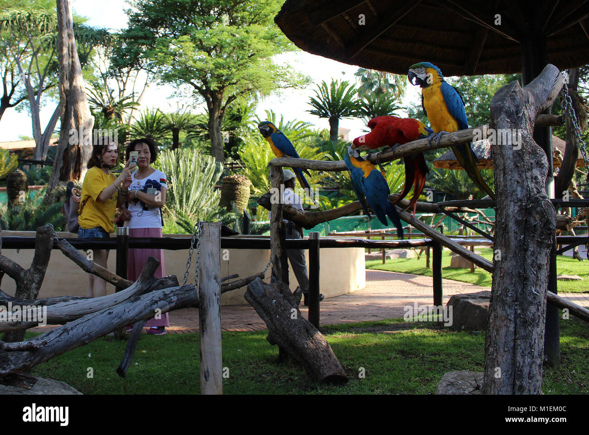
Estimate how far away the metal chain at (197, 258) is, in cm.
239.1
